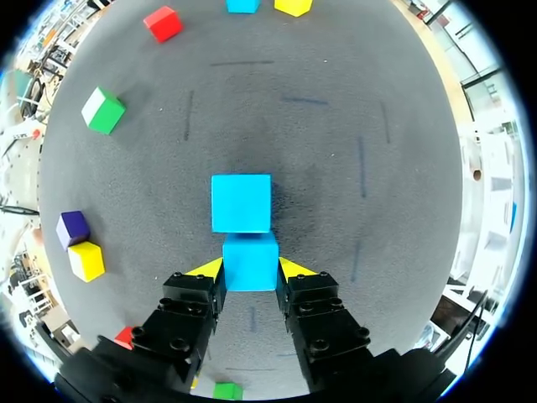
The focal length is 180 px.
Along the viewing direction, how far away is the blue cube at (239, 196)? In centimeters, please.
roughly 8.7cm
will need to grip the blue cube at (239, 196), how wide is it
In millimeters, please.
roughly 29mm
